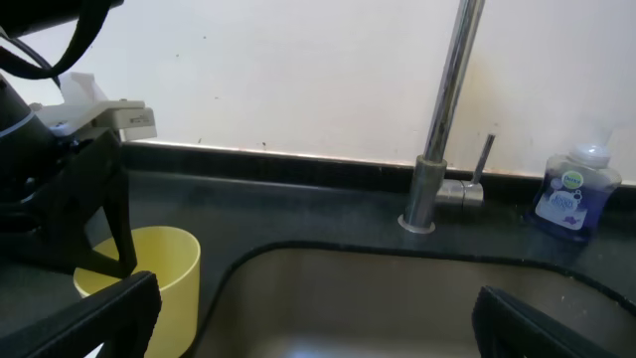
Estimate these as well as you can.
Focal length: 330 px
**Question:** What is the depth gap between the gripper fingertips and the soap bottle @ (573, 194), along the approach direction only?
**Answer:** Around 11.2 inches.

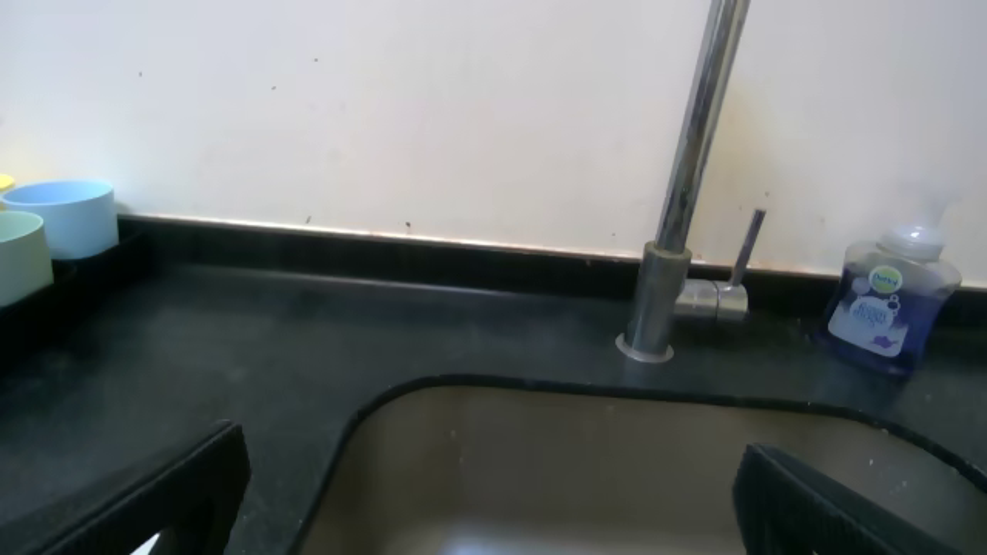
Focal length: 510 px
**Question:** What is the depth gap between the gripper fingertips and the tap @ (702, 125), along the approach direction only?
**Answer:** Around 11.9 inches.

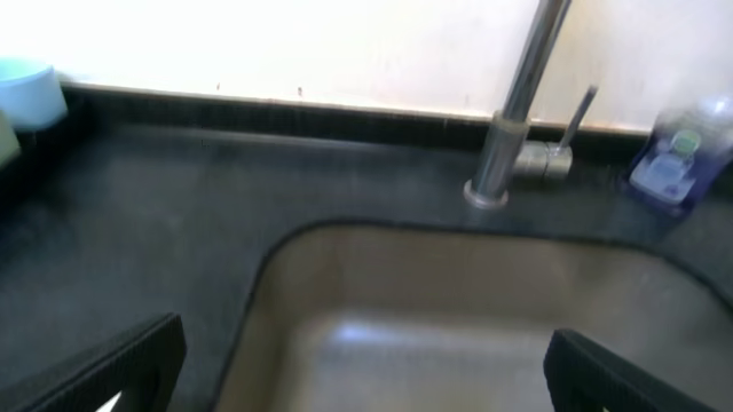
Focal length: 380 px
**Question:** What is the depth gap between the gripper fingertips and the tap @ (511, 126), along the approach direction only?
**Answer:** Around 11.0 inches.

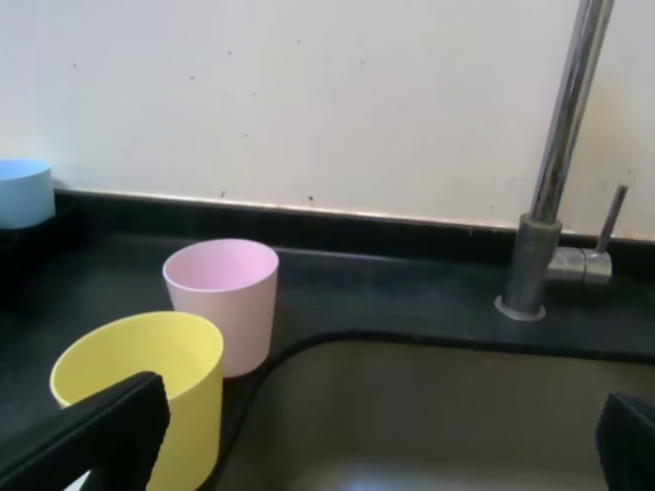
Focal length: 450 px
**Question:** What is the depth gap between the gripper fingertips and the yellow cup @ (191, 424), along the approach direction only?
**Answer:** Around 3.1 inches.

